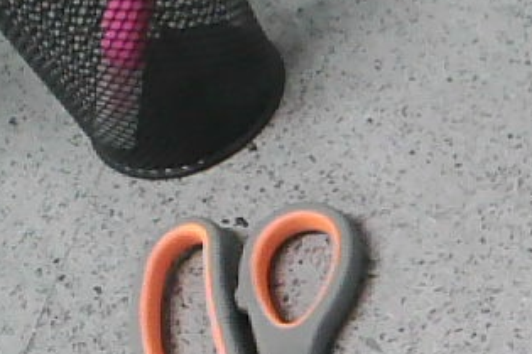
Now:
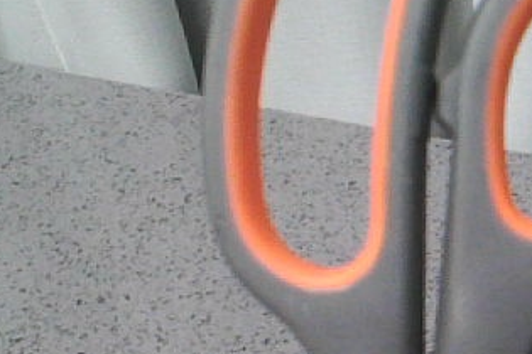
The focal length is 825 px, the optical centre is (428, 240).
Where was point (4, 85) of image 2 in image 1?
out of view
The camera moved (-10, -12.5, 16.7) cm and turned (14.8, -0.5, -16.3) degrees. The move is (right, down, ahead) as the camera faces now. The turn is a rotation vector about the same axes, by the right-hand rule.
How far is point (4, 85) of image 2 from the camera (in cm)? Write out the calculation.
Match in image 1: out of view, so can't triangulate
Estimated depth ~ 45.2 cm
